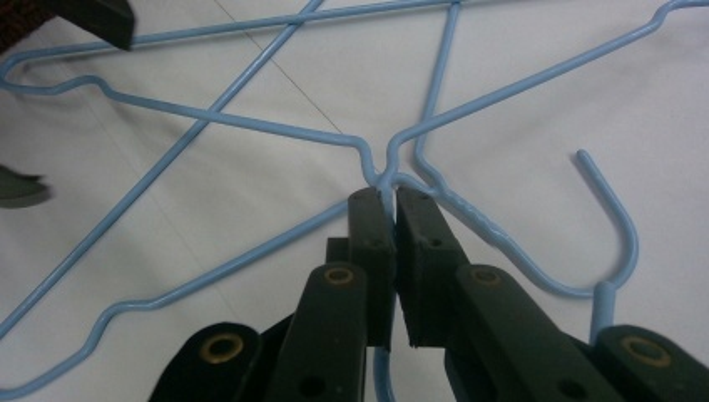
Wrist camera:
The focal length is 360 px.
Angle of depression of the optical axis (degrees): 76 degrees
